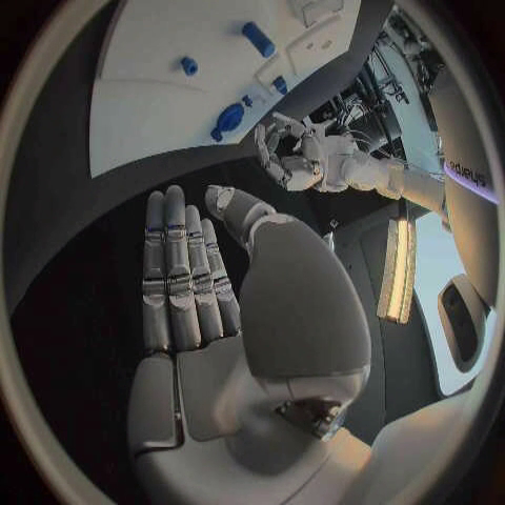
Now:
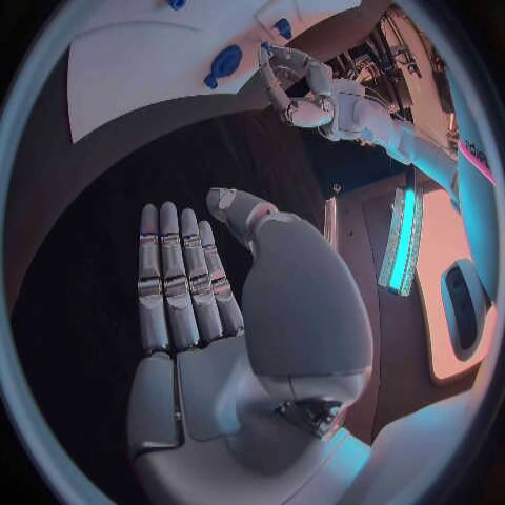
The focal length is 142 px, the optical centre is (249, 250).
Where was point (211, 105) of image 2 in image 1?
[217, 154]
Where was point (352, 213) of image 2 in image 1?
[350, 246]
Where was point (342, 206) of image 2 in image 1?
[340, 240]
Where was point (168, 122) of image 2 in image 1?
[178, 169]
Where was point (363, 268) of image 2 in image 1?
[363, 300]
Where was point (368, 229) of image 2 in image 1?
[367, 261]
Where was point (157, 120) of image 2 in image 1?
[169, 167]
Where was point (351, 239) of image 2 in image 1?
[350, 272]
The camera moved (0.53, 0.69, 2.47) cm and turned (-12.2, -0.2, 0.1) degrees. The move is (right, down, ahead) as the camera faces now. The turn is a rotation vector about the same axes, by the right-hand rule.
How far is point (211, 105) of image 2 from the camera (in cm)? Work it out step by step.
Match in image 1: (217, 154)
Lens distortion: too large to triangulate
Depth by eye ≈ 29.0 cm
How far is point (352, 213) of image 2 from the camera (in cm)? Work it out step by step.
Match in image 1: (350, 246)
Lens distortion: too large to triangulate
Depth by eye ≈ 214.7 cm
